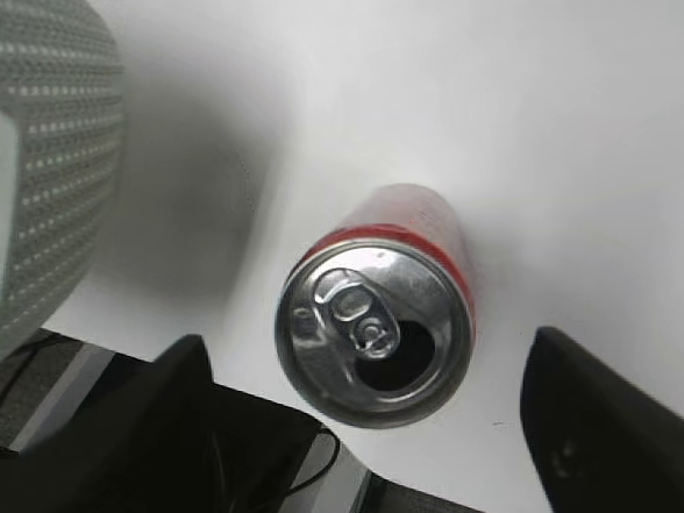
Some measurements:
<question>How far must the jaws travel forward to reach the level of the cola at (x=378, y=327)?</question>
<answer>3.0 centimetres</answer>
